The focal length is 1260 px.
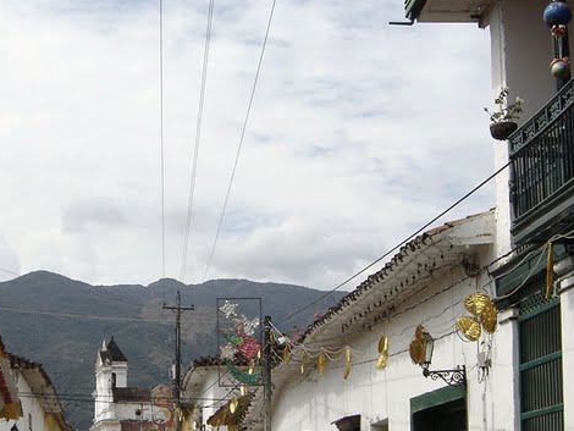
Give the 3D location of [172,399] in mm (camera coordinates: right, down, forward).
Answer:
(-4473, 7259, 49199)

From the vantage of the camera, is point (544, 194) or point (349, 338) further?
point (349, 338)

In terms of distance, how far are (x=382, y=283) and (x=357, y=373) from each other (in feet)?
12.1

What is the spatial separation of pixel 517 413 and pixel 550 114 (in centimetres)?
314

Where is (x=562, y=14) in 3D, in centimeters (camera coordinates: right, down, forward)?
(251, -183, 1209)

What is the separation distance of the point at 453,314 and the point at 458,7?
355 centimetres

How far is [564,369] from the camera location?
12096mm

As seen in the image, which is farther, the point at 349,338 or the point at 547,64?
the point at 349,338

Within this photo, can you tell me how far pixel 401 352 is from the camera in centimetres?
1734

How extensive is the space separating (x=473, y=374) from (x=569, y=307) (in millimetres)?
2814

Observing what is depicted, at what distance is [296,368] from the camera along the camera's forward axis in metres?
23.8

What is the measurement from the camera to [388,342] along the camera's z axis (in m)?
17.8

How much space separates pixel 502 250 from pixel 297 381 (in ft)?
38.8

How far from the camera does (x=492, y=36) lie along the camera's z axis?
47.7 feet

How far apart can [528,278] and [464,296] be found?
192 centimetres

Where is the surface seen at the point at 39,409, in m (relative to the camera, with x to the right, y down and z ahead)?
(-9.90, 7.78, 49.64)

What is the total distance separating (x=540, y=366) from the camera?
12.9 meters

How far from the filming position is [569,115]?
460 inches

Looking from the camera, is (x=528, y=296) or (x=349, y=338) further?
(x=349, y=338)

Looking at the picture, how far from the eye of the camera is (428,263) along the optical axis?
15.2 metres

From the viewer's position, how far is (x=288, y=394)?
26119mm
